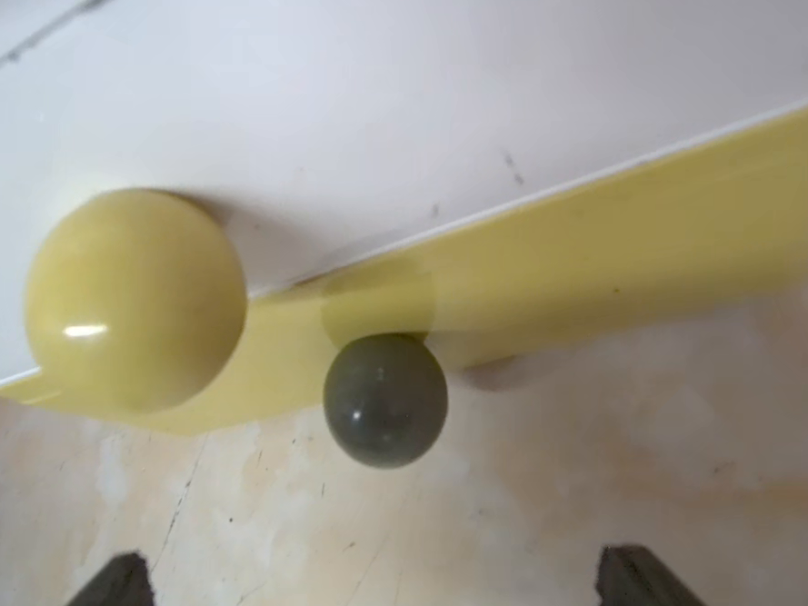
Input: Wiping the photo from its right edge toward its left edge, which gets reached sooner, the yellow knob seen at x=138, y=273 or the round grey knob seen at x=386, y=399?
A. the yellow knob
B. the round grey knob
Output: B
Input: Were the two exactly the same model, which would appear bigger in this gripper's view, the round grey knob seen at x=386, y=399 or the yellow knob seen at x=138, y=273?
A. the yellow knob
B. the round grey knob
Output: A
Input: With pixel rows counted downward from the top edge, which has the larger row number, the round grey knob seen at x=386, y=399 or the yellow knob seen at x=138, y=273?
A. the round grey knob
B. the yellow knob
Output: A
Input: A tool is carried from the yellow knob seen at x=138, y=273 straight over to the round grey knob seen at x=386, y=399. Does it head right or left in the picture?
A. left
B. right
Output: B
